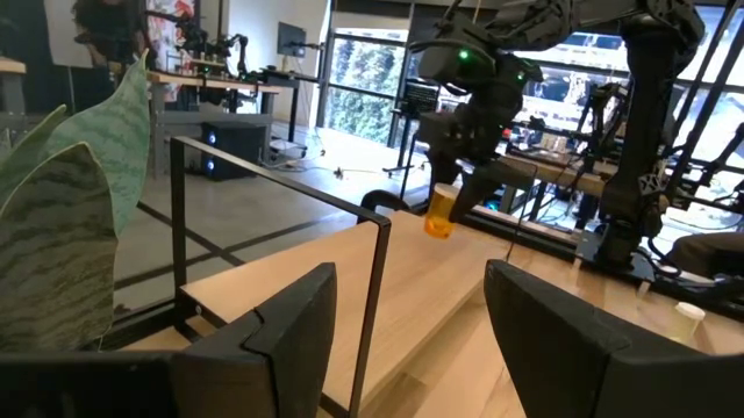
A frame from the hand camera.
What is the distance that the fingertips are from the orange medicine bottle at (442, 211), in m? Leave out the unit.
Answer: 0.402
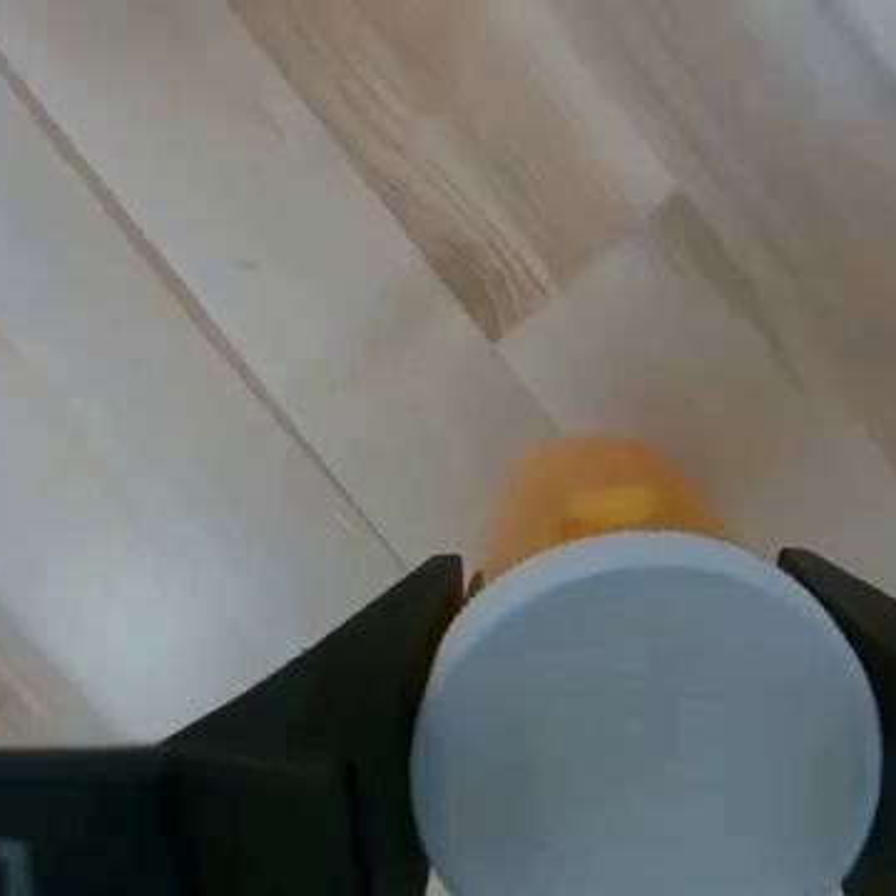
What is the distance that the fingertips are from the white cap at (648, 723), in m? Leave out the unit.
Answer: 0.040
